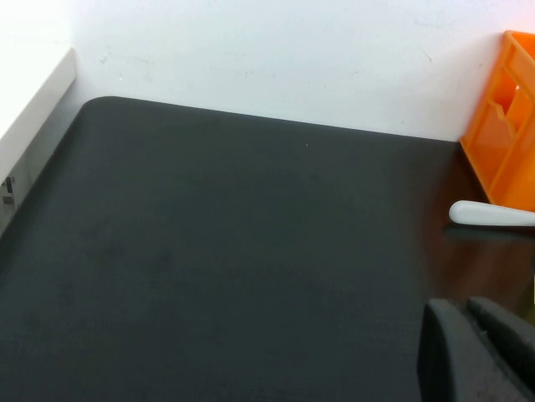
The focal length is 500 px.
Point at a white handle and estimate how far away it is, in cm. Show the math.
Pixel: (466, 213)
Edge pixels: (491, 225), (492, 204)
Size in the image = √((492 − 491)² + (225 − 204)²) = 21 px
Actual size ≈ 1.9 cm
Depth = focal length × actual size ÷ size in the image = 500 × 1.9 ÷ 21 = 45.2 cm
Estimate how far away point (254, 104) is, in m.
0.56
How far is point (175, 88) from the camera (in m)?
0.55
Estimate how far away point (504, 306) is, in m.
0.39
